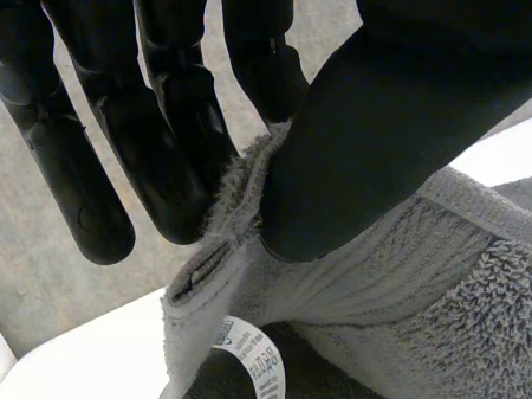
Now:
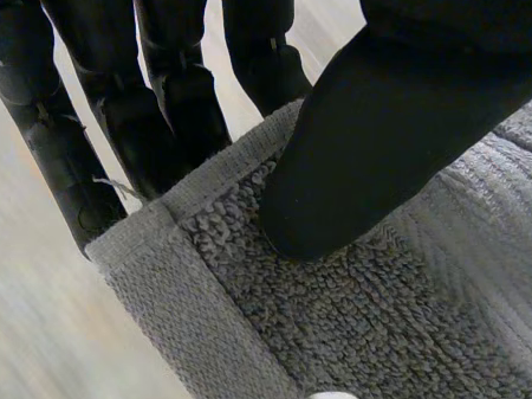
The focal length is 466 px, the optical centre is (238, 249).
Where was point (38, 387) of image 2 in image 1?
out of view
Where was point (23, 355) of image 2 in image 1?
out of view
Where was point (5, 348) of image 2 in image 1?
out of view
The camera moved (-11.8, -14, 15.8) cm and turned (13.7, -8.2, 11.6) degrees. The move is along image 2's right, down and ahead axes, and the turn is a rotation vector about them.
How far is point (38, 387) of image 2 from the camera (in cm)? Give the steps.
Same point in image 1: out of view, so can't triangulate
Estimated depth ≈ 52.7 cm
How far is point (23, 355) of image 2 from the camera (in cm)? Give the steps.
Same point in image 1: out of view, so can't triangulate
Estimated depth ≈ 52.9 cm
